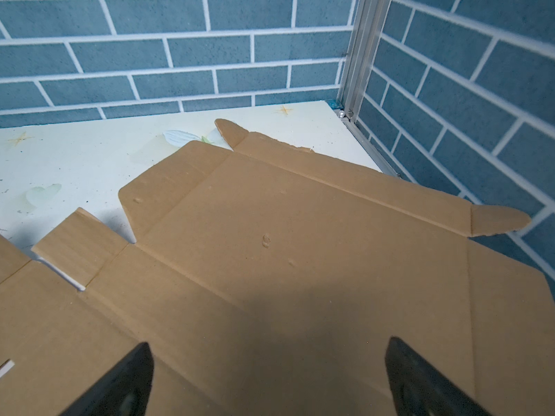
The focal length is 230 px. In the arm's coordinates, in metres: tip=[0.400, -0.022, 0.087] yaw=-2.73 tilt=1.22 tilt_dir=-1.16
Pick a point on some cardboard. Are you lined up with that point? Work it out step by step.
Cardboard: pixel (293, 257)
Spot straight below the gripper: (262, 388)
Error right in the image: about 0.027 m
Error up in the image: about 0.090 m
Image right, in the arm's axes = (cos(yaw), sin(yaw)) = (cos(-2.73), sin(-2.73)) = (-0.916, -0.400)
Image up, in the arm's axes = (-sin(yaw), cos(yaw)) = (0.400, -0.916)
Move = error right * image right + error up * image up = 0.027 * (-0.916, -0.400) + 0.090 * (0.400, -0.916) = (0.011, -0.093) m
Goal = tip + move = (0.400, -0.022) + (0.011, -0.093) = (0.411, -0.115) m
Length of the move = sqrt(0.011^2 + (-0.093)^2) = 0.094 m
Lined up (within 0.02 m)? 0.094 >= 0.02, so no
